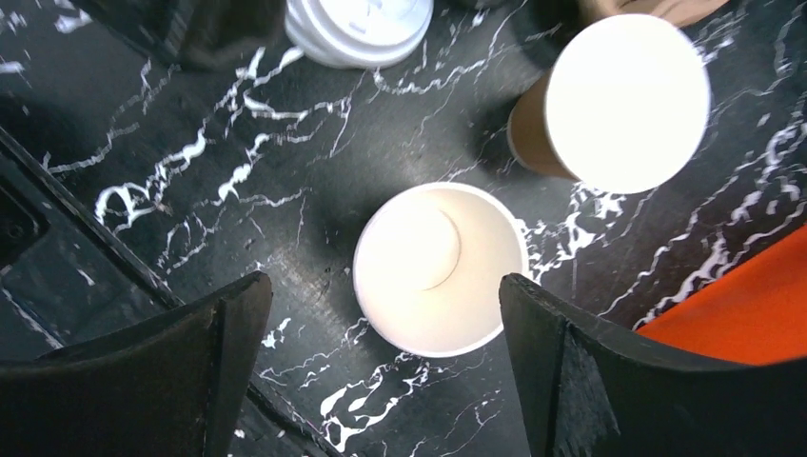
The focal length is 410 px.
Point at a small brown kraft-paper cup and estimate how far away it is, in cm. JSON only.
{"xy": [447, 276], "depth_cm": 29.5}
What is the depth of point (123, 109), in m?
0.27
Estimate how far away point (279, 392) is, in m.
0.30
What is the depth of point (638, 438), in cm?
6.5
